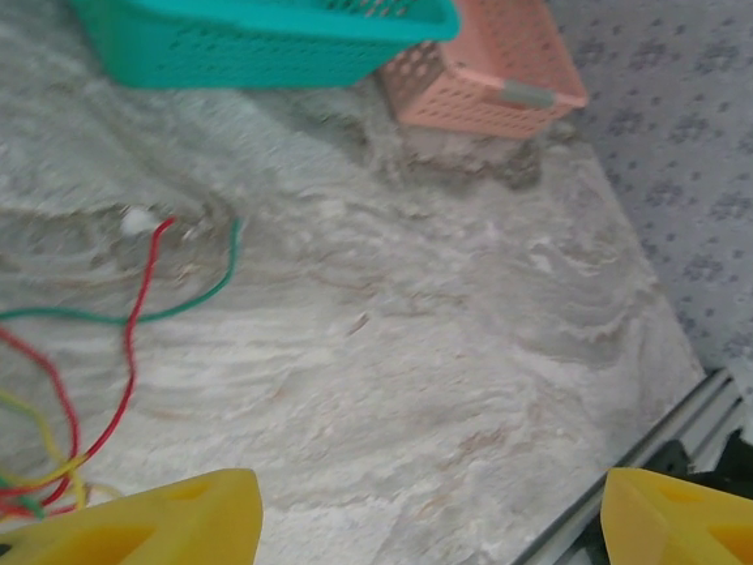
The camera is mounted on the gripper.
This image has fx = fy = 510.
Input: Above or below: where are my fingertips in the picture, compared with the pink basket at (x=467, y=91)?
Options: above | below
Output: below
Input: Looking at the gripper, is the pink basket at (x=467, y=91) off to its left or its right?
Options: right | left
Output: right
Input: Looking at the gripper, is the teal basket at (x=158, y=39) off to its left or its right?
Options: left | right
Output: left
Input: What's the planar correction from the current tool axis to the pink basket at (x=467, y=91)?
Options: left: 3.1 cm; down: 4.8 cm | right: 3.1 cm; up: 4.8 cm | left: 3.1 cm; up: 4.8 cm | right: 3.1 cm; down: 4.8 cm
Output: right: 3.1 cm; up: 4.8 cm
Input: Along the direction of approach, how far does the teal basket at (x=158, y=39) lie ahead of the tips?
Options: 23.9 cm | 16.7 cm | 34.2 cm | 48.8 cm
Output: 23.9 cm
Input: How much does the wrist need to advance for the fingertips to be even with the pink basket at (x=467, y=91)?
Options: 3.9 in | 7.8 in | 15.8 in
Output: 15.8 in
